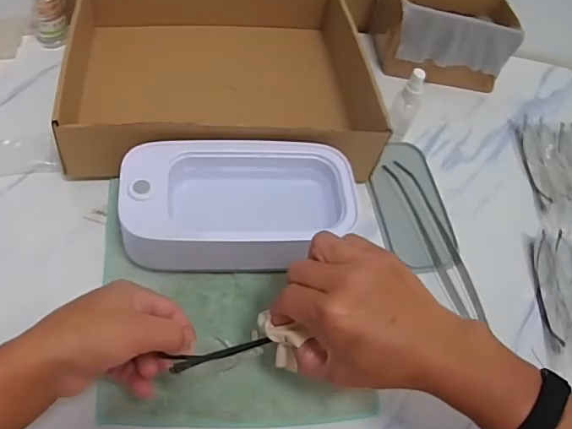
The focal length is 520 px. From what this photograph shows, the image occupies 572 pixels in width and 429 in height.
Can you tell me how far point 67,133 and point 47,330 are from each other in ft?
0.68

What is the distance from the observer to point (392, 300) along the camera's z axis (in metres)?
0.34

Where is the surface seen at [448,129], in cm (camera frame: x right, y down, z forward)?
(21.2, -10.7, 64.0)

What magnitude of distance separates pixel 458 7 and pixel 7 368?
0.67 meters

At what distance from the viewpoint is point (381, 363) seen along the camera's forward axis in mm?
325

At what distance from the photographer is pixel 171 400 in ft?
1.34

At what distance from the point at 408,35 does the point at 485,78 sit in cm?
14.5

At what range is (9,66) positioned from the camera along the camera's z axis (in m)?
0.58

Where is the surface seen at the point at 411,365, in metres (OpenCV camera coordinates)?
(0.085, 0.096, 0.323)

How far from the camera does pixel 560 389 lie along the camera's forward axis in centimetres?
30.4

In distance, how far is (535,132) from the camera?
0.64 m

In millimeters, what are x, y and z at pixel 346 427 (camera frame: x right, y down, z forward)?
(59, 181, 424)

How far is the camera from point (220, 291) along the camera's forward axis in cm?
46.7

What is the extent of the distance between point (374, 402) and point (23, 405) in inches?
11.62

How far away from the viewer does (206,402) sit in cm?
41.3

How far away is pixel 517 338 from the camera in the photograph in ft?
1.68

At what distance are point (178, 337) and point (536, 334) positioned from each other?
39.4 centimetres
